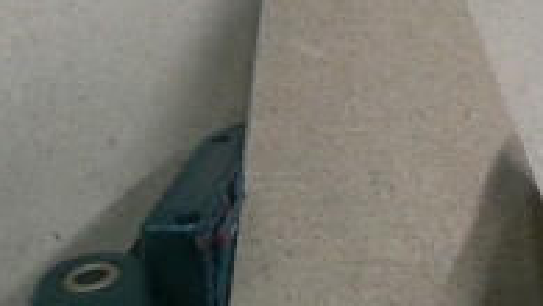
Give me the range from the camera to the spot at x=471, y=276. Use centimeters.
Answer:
I'd say 8.6 centimeters.
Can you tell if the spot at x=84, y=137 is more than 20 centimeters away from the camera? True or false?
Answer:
False.
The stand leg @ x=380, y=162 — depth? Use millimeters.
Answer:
About 97 millimeters.
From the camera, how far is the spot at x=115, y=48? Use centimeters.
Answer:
I'd say 16.3 centimeters.
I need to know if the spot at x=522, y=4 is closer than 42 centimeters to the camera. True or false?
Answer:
True.
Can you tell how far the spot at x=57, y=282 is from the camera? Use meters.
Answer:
Maybe 0.070 meters.
